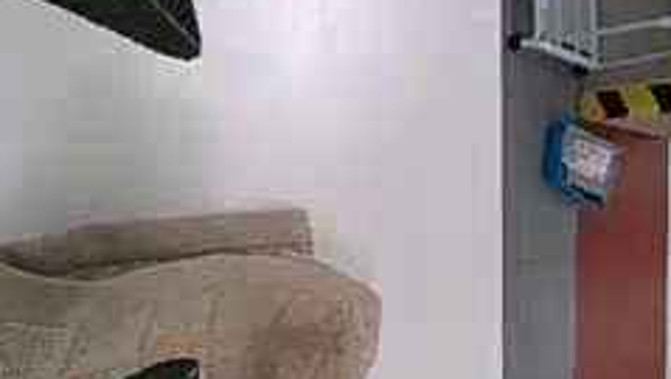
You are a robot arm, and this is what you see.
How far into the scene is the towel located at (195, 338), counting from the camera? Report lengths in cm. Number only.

25.5

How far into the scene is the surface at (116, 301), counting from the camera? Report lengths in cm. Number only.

23.8

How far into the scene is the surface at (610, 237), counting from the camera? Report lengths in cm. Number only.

216.5

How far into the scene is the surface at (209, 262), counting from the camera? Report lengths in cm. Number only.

25.5

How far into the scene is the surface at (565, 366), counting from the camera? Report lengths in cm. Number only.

193.9

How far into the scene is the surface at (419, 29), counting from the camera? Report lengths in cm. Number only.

36.2

